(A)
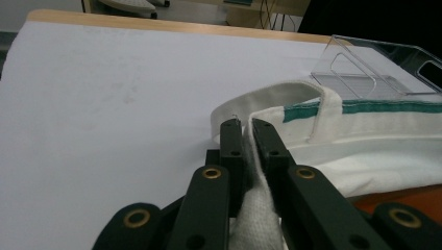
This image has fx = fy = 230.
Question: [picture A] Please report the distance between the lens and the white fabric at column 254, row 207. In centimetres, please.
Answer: It's 7.6 centimetres away.

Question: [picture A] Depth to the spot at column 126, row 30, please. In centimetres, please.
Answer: Estimated at 36.8 centimetres.

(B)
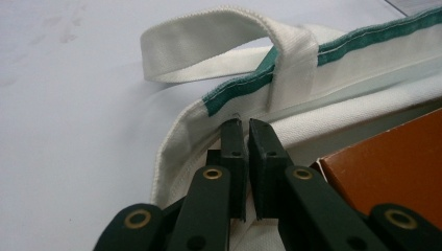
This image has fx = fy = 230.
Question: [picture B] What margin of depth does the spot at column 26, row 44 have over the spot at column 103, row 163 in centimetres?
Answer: The spot at column 26, row 44 is 4.9 centimetres farther back.

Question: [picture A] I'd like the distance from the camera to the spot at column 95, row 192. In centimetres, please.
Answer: Approximately 18.0 centimetres.

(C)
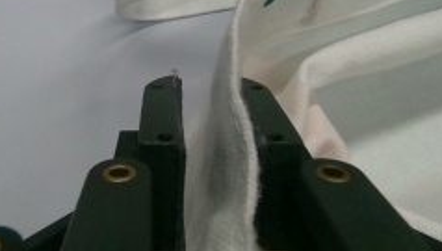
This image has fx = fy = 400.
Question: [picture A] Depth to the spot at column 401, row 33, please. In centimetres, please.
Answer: The depth is 101.7 centimetres.

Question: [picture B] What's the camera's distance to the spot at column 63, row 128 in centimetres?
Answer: About 13.9 centimetres from the camera.

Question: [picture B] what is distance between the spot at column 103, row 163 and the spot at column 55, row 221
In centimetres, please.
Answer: I'd say 3.5 centimetres.

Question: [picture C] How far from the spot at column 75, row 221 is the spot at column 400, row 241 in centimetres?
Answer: Approximately 4.7 centimetres.

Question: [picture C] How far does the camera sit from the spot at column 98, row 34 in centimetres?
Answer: 18.9 centimetres.

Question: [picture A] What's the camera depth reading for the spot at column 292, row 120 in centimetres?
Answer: I'd say 14.4 centimetres.

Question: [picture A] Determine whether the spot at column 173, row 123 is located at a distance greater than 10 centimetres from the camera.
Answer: yes

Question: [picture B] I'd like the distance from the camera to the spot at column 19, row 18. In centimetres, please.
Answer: About 19.5 centimetres.

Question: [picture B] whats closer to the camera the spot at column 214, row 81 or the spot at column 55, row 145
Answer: The closer one is the spot at column 55, row 145.

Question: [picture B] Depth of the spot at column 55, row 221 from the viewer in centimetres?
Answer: Looks like 11.1 centimetres.

